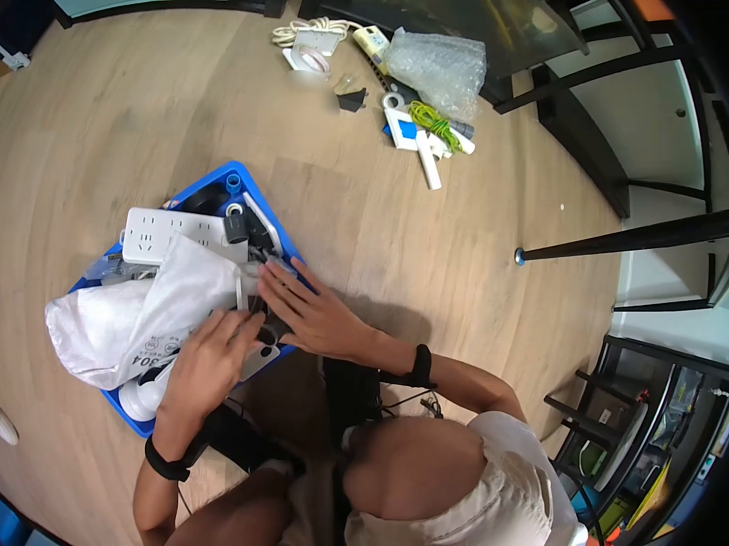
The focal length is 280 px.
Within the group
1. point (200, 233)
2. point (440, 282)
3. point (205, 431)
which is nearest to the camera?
point (200, 233)

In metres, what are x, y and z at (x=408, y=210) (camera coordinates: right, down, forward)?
(0.089, -0.125, 0.551)

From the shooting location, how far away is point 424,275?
58.1 cm

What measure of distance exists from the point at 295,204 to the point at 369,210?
0.466 feet

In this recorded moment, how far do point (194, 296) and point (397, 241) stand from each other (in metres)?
0.381

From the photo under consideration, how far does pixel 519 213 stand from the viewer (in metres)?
0.685

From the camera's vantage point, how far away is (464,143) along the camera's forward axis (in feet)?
1.852

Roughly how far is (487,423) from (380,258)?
355mm

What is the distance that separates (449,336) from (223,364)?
20.01 inches

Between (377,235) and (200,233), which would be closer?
(200,233)

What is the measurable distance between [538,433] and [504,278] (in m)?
0.844

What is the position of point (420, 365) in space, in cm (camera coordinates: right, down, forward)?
(8.2, 13.0, 37.8)

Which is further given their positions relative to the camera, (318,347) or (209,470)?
(209,470)

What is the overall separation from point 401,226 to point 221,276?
0.359m

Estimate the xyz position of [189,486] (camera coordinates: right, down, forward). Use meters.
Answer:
(-0.391, 0.509, 0.412)

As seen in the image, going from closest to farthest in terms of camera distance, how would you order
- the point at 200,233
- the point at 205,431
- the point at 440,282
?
the point at 200,233 < the point at 205,431 < the point at 440,282

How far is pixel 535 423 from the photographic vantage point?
875 millimetres

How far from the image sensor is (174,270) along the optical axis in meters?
0.284

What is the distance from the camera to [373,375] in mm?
484

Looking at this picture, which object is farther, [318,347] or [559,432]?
[559,432]

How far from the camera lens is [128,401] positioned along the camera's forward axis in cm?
30.4

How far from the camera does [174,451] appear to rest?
207 millimetres

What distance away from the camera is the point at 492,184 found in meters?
0.638
